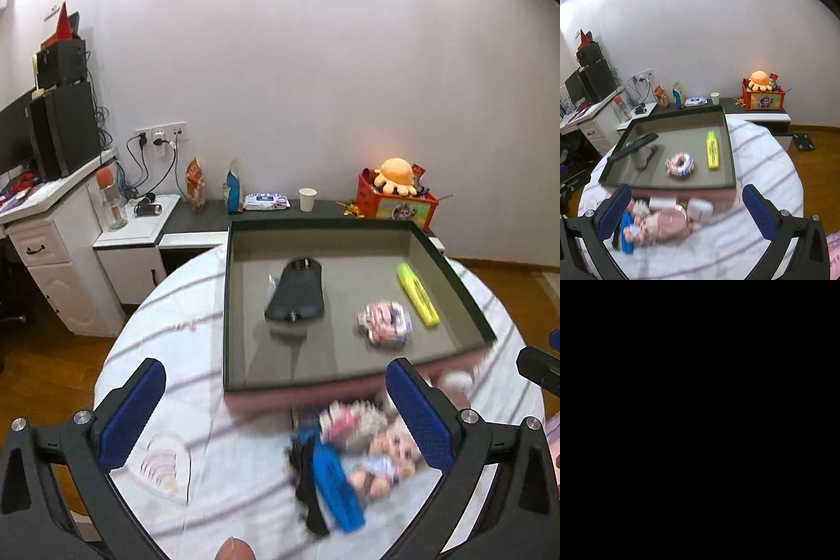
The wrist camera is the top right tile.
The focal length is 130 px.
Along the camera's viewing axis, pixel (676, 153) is 12.6 in out.
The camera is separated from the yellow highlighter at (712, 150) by 11.4 in.
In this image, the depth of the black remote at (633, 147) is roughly 10.1 in.
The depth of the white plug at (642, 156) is 11.2 in.
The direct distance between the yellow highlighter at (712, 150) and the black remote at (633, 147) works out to 6.7 in.
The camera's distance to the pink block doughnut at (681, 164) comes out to 10.5 in.
